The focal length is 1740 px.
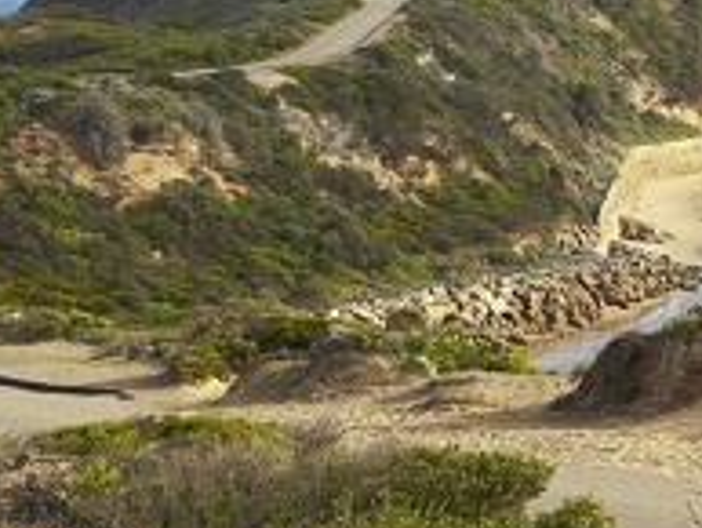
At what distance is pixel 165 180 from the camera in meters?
60.7

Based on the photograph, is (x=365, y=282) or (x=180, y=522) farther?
(x=365, y=282)

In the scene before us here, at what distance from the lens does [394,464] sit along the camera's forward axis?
41.7 feet

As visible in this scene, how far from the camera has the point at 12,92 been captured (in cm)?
6497

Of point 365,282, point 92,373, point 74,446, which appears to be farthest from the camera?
point 365,282

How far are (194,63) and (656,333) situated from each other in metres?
54.8

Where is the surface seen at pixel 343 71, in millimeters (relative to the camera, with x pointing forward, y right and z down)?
(73515, -207, -7966)

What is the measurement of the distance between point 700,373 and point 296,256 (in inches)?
1439

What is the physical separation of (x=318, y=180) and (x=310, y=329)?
34038 millimetres

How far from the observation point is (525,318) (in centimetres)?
5137

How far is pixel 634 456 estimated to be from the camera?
18.0 m

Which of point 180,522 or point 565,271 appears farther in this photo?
point 565,271

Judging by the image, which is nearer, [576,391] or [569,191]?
[576,391]

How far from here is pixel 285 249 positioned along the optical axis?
57.7m

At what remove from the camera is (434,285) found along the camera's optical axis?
184ft

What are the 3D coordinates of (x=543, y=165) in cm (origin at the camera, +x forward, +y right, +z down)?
(7343, 813, -416)

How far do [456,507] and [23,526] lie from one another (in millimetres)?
2960

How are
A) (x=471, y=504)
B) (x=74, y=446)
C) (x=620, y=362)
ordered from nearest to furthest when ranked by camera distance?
1. (x=471, y=504)
2. (x=74, y=446)
3. (x=620, y=362)

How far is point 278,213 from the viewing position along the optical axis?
2380 inches

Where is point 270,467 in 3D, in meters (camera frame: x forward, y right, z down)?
(13.00, -0.58, 1.51)

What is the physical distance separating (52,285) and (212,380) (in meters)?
22.7

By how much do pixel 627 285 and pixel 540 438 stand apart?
36.1 m

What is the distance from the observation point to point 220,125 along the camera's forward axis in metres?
64.0
